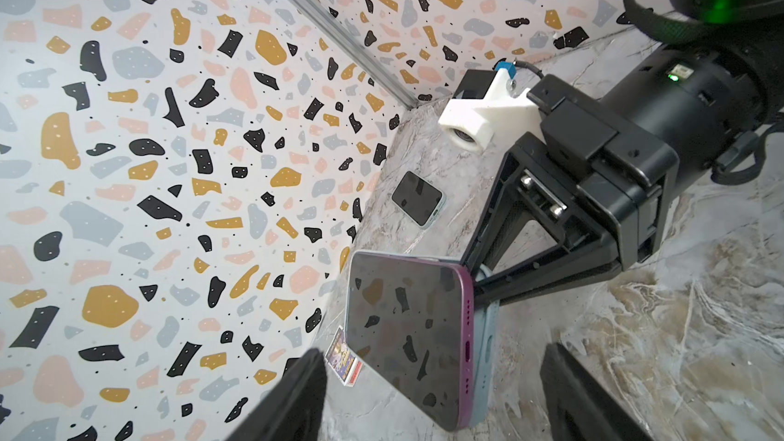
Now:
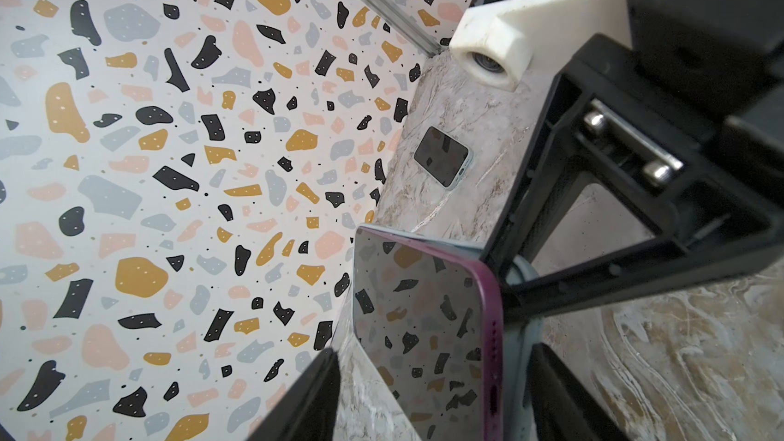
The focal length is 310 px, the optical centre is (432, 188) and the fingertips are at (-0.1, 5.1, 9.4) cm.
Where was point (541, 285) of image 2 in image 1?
[496, 279]
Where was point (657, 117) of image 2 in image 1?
[555, 181]
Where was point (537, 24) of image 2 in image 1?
[496, 116]
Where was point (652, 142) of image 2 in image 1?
[553, 195]
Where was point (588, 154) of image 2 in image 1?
[524, 200]
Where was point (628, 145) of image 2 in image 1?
[544, 195]
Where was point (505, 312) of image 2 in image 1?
[474, 296]
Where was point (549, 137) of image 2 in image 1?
[502, 188]
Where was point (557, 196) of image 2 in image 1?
[508, 227]
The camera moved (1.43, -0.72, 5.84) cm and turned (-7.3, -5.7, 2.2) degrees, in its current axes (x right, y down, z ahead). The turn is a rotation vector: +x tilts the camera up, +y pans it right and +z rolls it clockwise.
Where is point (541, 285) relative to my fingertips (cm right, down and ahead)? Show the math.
In image 1: (496, 279)
Lens distortion: small
Without the rotation = (496, 279) rotated by (7.3, 5.7, -2.2) degrees = (529, 236)
Disparity in y = 236 - 285 = -49 px
Pixels from centre = 236 - 188 = 48 px
Depth = (focal length * move down - pixels from centre * move ahead) / disparity = (310 * (-0.72) - 48 * 5.84) / (-49) = (-223.2 - 280.32) / (-49) = -503.52 / (-49) = 10.3 cm
Right of the camera ≈ 3.6 cm
Down from the camera ≈ 3.0 cm
From the fingertips = (right, down, depth) - fingertips = (3.6, 3.0, 10.3) - (-0.1, 5.1, 9.4) = (3.7, -2.1, 0.9) cm
Would the fingertips close on that exact spot? no
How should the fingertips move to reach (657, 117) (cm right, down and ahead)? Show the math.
In image 1: (555, 181)
Lens distortion: small
Without the rotation = (555, 181) rotated by (7.3, 5.7, -2.2) degrees = (593, 134)
Disparity in x = 593 - 657 = -64 px
Pixels from centre = 593 - 432 = 161 px
Depth = (focal length * move right - pixels from centre * move ahead) / disparity = (310 * 1.43 - 161 * 5.84) / (-64) = (443.3 - 940.24) / (-64) = -496.94 / (-64) = 7.8 cm
Right of the camera = (x - centre x) * depth / focal length = (657 - 432) * 7.8 / 310 = 5.7 cm
Down from the camera = (y - centre y) * depth / focal length = (117 - 188) * 7.8 / 310 = -1.8 cm
From the fingertips = (right, down, depth) - fingertips = (5.7, -1.8, 7.8) - (-0.1, 5.1, 9.4) = (5.8, -6.9, -1.6) cm
Would the fingertips close on that exact spot? no
